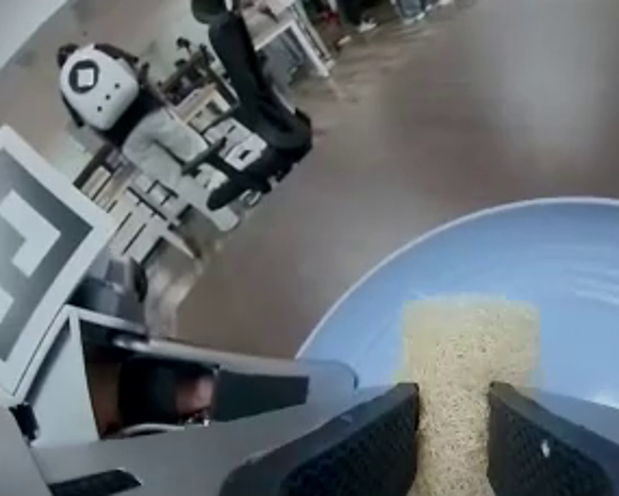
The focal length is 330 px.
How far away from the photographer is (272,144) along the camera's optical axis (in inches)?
55.45

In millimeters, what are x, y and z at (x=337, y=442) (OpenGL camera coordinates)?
(4, -45, -72)

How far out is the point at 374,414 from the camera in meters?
0.09

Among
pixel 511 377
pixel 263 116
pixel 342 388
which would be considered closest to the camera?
pixel 511 377

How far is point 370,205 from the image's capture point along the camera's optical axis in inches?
10.92

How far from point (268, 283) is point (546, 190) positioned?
0.24 m

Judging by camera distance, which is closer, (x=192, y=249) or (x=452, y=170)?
(x=452, y=170)

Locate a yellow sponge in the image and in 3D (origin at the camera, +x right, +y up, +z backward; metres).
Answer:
[457,381], at (0.047, -0.048, -0.101)

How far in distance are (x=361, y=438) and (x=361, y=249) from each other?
182 mm

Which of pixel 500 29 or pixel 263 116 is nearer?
pixel 500 29

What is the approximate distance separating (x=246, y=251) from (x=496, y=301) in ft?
1.01

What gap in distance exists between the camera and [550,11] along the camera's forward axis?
0.28 metres

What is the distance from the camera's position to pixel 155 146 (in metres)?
1.91

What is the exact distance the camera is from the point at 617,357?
0.291 ft

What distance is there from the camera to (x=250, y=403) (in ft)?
0.43

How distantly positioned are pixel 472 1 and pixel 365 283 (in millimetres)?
3663

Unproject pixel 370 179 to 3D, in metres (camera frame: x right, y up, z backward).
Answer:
(0.054, 0.064, -0.301)

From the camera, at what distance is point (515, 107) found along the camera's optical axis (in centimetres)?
22.3
